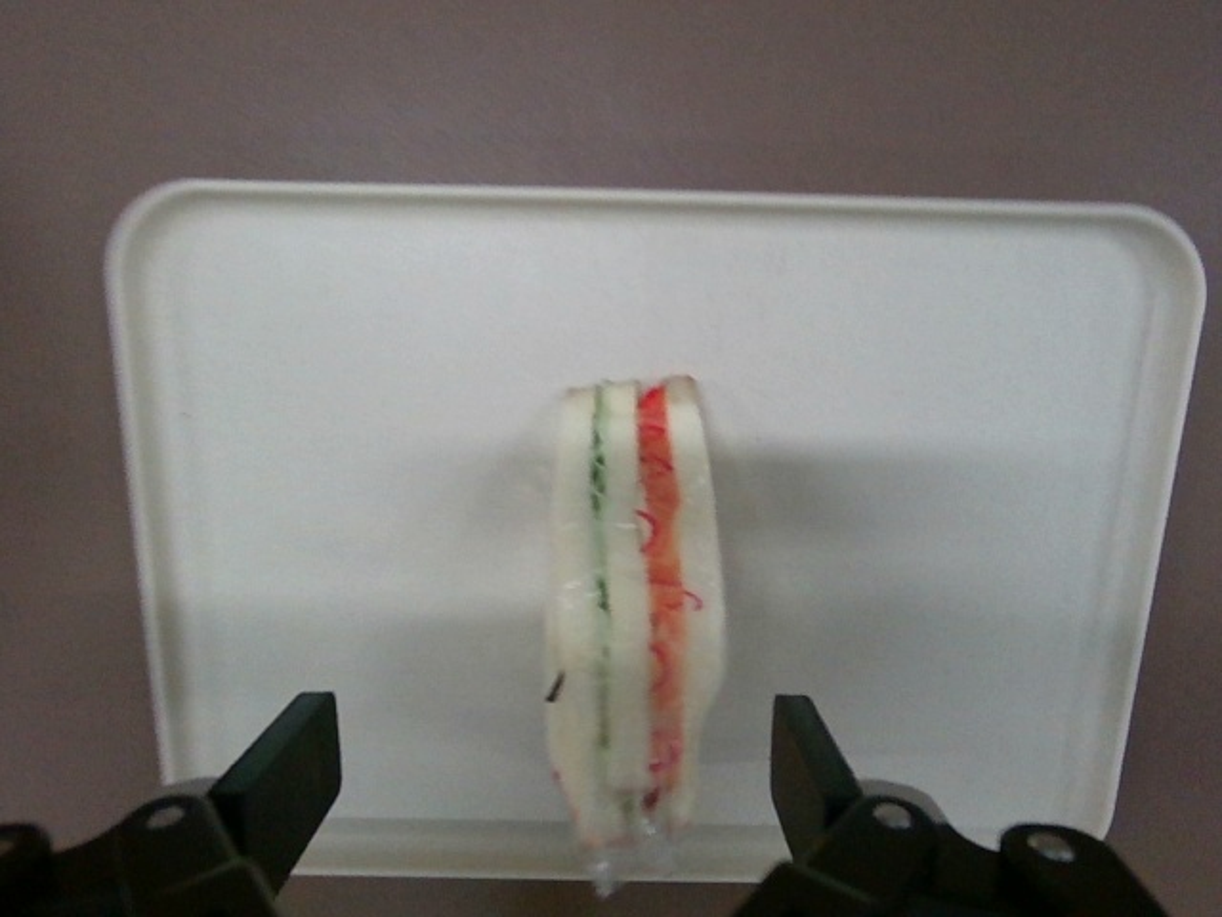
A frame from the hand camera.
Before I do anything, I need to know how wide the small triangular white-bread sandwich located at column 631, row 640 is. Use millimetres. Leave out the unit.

55

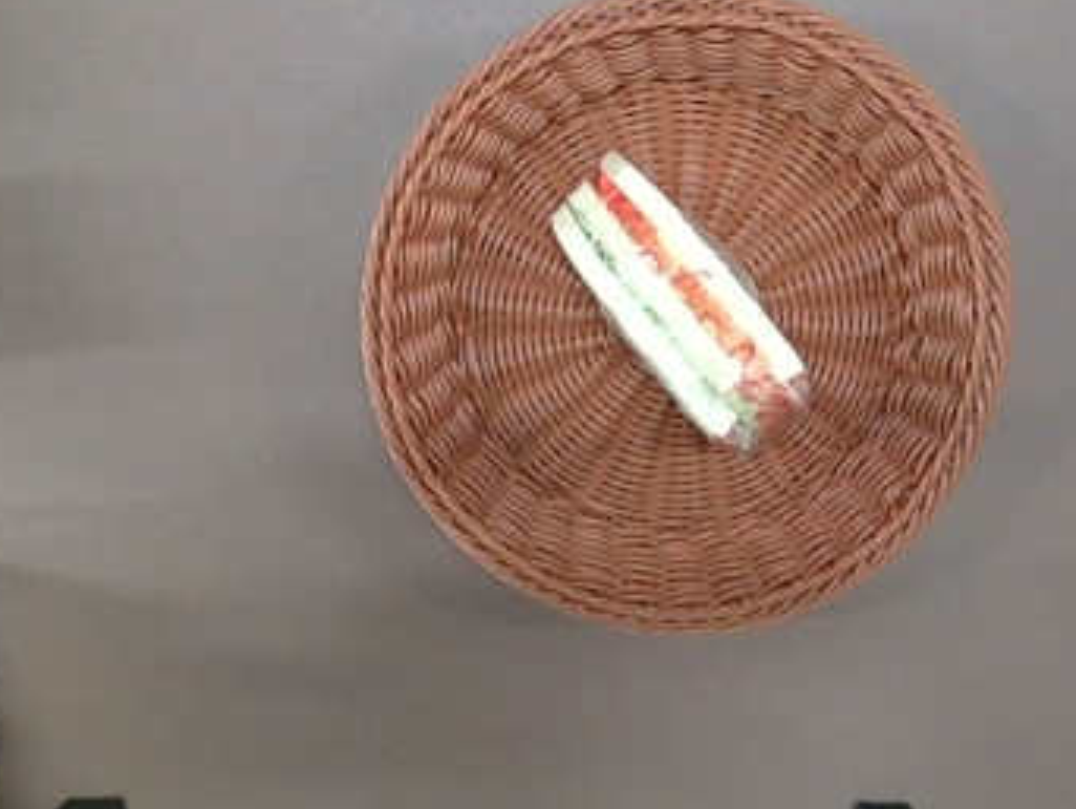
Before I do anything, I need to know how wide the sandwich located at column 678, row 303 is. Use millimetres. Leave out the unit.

54

